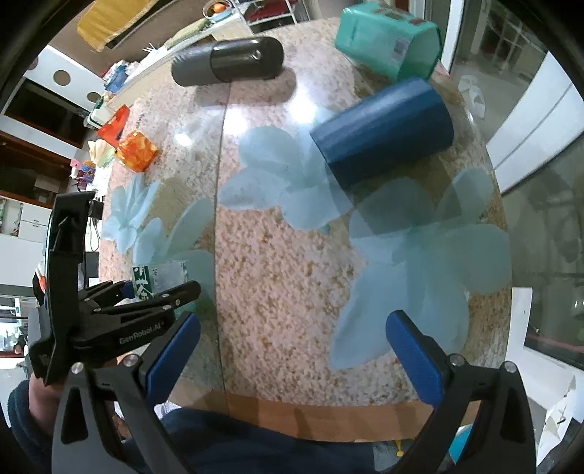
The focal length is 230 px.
### depth from camera for the spot at pixel x=232, y=356
Use inches. Tell me briefly.
Maybe 8.8 inches.

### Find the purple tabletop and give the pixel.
I can't spot any purple tabletop.

### Estimate the distance that separates the spot at pixel x=347, y=395 and the spot at pixel x=438, y=336. Use inches. Tell me briefly.
Roughly 4.2 inches.

### Locate the table with one point.
x=277, y=277

